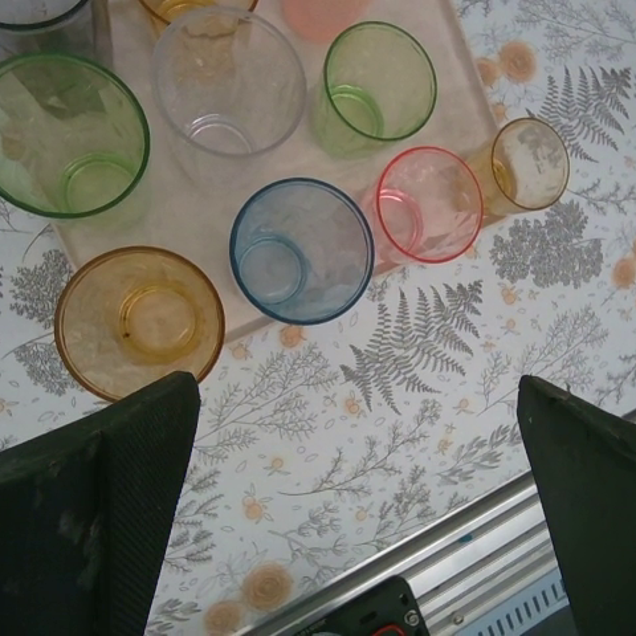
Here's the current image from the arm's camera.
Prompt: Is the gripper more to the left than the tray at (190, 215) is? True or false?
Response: false

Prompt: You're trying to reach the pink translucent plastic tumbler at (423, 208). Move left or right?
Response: right

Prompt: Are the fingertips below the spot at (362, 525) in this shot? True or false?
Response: false

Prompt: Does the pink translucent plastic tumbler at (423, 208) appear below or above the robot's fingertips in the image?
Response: above

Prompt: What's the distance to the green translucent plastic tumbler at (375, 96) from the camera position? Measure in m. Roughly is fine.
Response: 0.44

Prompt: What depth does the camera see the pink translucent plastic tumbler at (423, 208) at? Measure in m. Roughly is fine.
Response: 0.44

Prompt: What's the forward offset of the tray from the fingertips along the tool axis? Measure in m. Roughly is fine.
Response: 0.24

